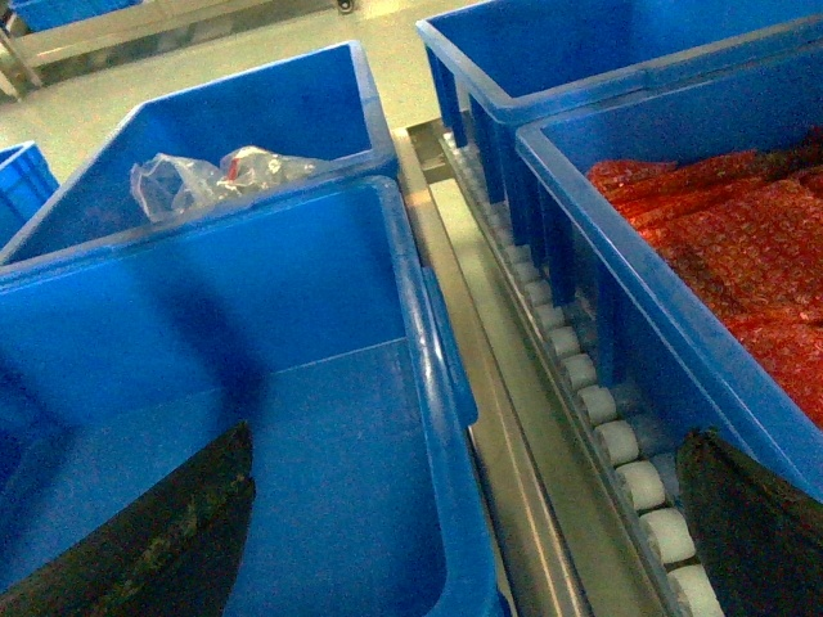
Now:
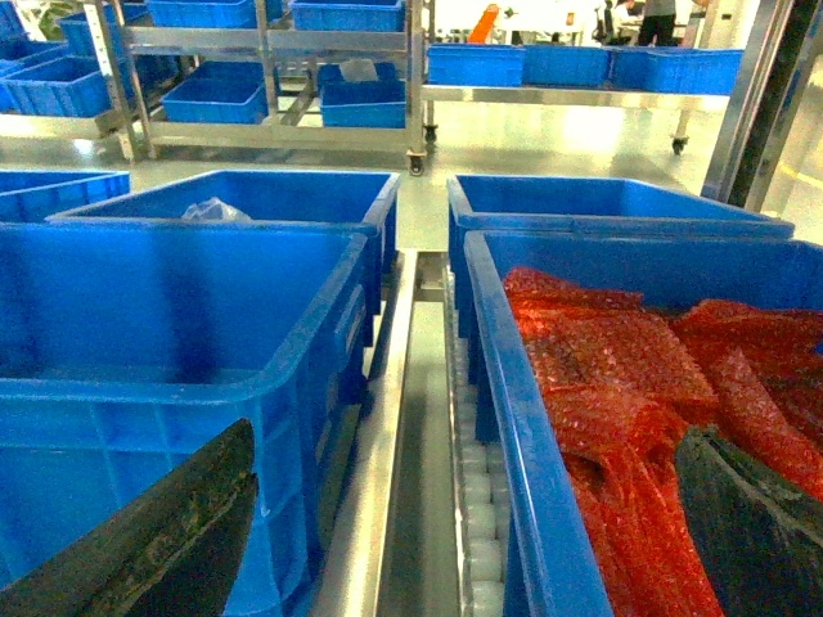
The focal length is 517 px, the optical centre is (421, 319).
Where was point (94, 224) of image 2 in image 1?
[47, 267]
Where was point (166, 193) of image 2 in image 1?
[97, 166]
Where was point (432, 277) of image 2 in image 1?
[429, 152]
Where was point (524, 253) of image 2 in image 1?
[591, 137]
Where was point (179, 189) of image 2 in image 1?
[108, 152]
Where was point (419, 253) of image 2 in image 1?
[409, 130]
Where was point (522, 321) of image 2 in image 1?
hidden
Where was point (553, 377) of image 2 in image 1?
hidden
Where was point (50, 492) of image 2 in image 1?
out of view
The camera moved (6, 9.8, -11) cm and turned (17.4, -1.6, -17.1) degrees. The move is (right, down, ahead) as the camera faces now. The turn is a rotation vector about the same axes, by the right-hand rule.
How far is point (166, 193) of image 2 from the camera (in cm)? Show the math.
Match in image 1: (97, 166)
Lens distortion: small
Without the rotation = (97, 166) rotated by (-17.4, 1.6, 17.1) degrees = (169, 248)
Disparity in y = 248 - 193 = 55 px
Pixels from centre = 248 - 319 = -71 px
Depth = (focal length · move down - pixels from centre · move ahead) / disparity = (517 · 9.8 - (-71) · (-11)) / 55 = (5066.6 - 781) / 55 = 4285.6 / 55 = 77.9 cm
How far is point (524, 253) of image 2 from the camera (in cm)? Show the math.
Match in image 1: (591, 137)
Lens distortion: small
Without the rotation = (591, 137) rotated by (-17.4, 1.6, 17.1) degrees = (621, 355)
Disparity in y = 355 - 253 = 102 px
Pixels from centre = 355 - 319 = 36 px
Depth = (focal length · move down - pixels from centre · move ahead) / disparity = (517 · 9.8 - 36 · (-11)) / 102 = (5066.6 - (-396)) / 102 = 5462.6 / 102 = 53.6 cm
